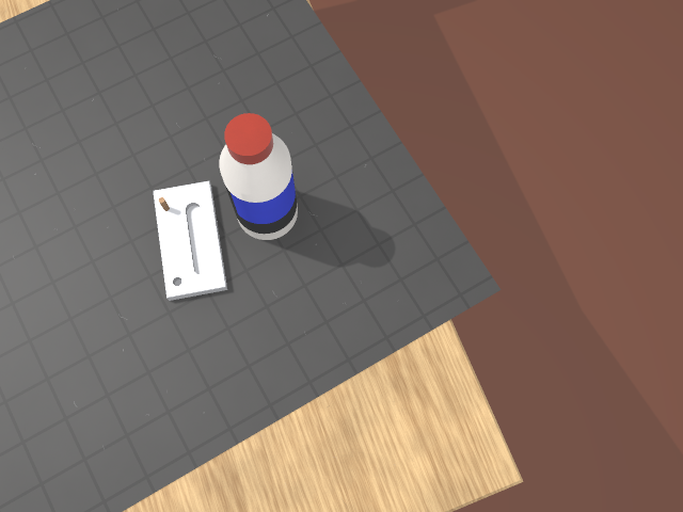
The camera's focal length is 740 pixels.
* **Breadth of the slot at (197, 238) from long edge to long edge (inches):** 0.5
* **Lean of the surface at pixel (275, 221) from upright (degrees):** 0
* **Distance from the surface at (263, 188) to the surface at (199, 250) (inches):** 4.4
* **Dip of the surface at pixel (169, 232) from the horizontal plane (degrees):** 0
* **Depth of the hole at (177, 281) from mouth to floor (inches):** 0.3
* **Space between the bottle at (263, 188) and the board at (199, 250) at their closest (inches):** 0.6
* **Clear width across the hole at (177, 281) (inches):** 0.3
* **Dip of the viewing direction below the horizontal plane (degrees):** 72
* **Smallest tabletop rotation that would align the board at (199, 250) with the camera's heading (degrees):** 12
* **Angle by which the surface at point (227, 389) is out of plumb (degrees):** 90
